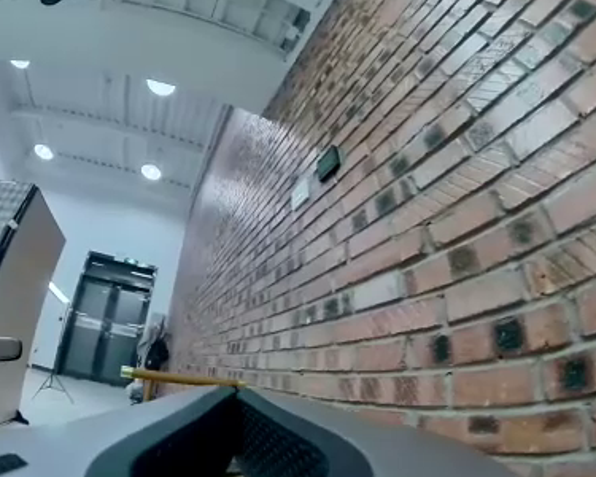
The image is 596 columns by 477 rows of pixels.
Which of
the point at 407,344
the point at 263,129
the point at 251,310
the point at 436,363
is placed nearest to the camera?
the point at 436,363

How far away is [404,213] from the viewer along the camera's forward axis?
47.4 centimetres

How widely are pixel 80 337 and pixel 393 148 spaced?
20.812 ft

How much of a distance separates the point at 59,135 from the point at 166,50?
20.252 feet

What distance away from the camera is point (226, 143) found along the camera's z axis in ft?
10.007

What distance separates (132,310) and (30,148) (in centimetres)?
568.9

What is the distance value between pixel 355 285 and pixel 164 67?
5.839 feet

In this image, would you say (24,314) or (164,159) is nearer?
(24,314)

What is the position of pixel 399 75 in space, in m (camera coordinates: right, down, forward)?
(0.274, -0.413, 0.566)

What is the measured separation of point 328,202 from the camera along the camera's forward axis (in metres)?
0.706

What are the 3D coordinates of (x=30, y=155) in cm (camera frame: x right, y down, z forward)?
(-731.0, -275.9, 407.7)

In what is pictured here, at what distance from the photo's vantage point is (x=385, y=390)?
14.78 inches

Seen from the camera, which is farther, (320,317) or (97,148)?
(97,148)

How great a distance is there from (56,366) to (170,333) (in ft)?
9.887

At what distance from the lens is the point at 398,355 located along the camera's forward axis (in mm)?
385

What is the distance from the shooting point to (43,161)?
4.372 metres

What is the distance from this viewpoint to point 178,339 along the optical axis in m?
2.510

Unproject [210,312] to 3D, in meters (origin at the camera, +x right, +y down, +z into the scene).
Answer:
(-0.588, 0.507, 1.511)

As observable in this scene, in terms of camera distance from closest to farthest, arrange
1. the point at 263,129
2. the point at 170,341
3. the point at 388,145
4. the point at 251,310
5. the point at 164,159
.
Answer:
the point at 388,145 → the point at 251,310 → the point at 263,129 → the point at 170,341 → the point at 164,159

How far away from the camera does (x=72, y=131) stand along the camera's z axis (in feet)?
13.631

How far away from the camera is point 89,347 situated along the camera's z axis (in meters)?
3.700

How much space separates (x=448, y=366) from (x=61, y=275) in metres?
6.636

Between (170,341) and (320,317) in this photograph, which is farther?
(170,341)
